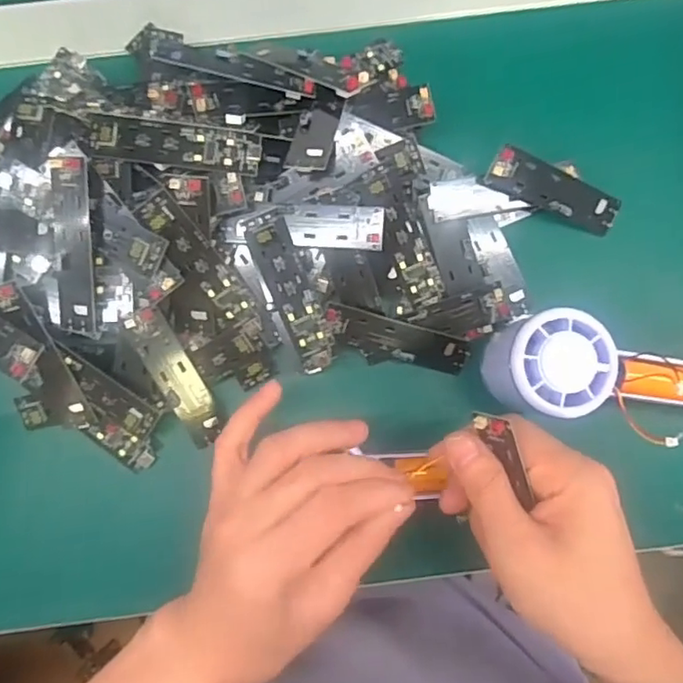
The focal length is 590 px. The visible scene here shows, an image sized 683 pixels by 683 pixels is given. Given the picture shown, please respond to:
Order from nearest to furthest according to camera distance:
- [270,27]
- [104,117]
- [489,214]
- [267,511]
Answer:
1. [267,511]
2. [104,117]
3. [489,214]
4. [270,27]

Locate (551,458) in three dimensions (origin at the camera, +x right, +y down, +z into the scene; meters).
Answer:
(0.099, 0.055, 0.279)

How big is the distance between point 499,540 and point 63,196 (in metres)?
0.276

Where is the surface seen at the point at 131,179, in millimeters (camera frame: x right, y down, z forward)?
(-115, -89, 326)

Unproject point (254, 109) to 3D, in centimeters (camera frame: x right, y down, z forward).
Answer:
(-5.0, -13.5, 34.6)

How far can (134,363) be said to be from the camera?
34.5 centimetres

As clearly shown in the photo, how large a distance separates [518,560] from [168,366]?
0.703 ft

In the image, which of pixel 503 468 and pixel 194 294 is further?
pixel 194 294

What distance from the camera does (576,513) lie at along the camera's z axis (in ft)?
0.885

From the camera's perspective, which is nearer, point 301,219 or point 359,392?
point 301,219

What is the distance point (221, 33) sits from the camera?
45.0cm

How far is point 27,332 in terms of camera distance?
0.318 metres

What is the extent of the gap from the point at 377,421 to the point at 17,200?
240 mm

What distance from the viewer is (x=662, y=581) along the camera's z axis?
1172 millimetres

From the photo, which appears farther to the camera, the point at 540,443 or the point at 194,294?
the point at 194,294

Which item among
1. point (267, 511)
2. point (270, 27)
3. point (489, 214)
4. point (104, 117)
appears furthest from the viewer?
point (270, 27)

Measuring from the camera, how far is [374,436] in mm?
380

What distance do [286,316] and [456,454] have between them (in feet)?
0.395

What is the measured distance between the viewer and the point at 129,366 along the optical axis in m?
0.346

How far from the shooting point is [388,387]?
1.236ft

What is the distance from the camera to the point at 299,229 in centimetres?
33.3

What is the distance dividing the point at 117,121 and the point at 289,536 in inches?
9.15
